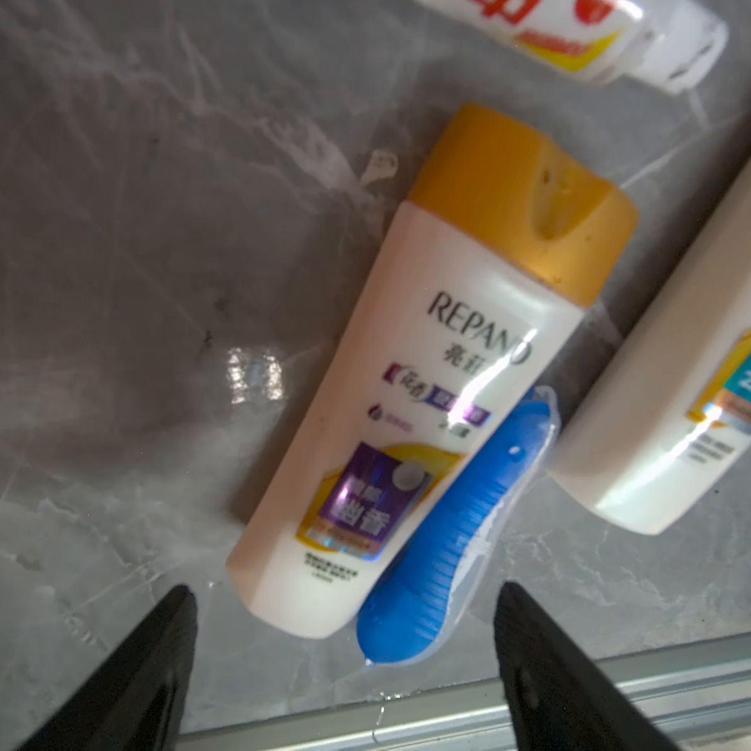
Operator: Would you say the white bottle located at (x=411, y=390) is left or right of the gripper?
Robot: right
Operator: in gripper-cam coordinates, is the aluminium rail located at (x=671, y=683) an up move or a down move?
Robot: down
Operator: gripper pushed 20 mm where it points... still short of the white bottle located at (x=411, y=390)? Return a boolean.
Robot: False
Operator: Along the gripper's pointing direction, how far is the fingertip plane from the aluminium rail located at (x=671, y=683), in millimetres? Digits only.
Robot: 58
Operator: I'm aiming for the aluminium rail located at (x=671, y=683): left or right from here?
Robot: right
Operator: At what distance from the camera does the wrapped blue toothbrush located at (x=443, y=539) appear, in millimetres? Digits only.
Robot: 123
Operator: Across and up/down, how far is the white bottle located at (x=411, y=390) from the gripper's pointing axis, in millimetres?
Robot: right by 12 / up by 47
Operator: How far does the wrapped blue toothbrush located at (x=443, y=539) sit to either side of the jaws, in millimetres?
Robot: right by 28
